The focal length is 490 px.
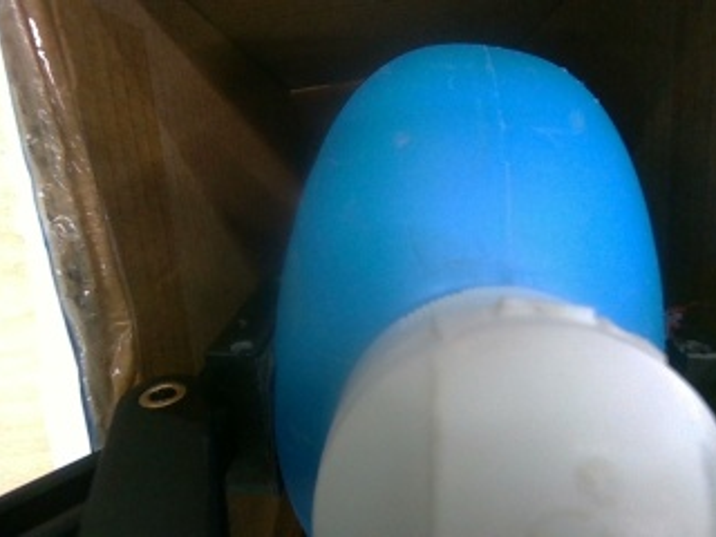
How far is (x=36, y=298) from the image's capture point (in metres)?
0.259

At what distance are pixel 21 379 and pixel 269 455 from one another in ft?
0.784

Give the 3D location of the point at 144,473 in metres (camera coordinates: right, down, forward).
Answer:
(-0.029, 0.028, 0.069)

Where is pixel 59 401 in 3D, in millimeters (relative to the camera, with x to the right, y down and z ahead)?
(-155, 70, 267)

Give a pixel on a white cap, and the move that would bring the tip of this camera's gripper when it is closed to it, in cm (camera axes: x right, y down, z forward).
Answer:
(522, 421), offset (0.0, 1.1, -5.6)

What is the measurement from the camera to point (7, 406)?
0.888ft

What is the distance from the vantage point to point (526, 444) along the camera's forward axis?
2.19 inches

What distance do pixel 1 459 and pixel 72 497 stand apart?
0.830 ft

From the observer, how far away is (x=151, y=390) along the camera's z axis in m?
0.085

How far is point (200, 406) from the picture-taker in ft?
0.264

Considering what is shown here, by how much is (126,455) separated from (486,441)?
0.051m

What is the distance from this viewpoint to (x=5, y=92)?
0.242m

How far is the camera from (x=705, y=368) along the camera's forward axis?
8.0cm

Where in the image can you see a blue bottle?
[470, 191]

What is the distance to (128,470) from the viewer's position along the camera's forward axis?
0.069m
